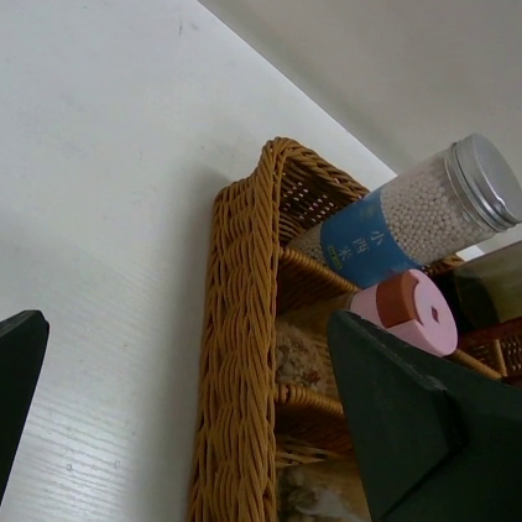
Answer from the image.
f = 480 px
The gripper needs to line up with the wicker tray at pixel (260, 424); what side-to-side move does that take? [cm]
right 3

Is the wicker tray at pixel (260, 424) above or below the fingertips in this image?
below

